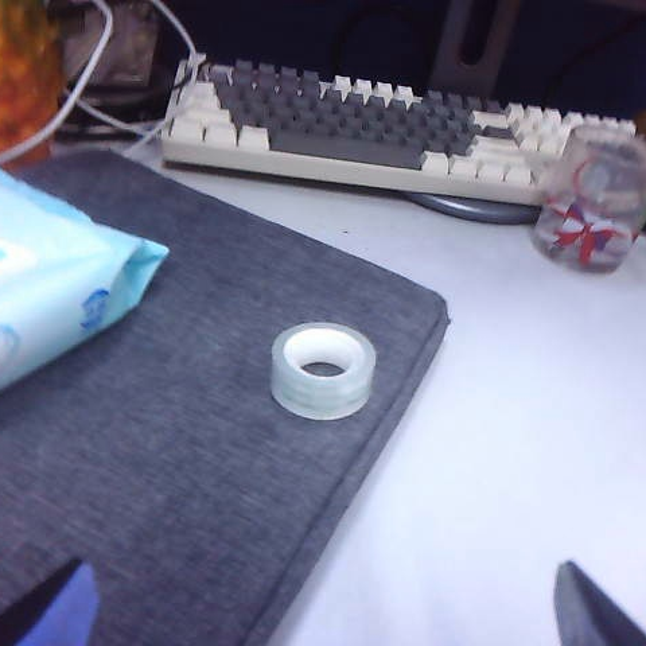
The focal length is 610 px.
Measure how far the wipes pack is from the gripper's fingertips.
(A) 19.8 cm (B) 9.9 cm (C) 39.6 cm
(A) 19.8 cm
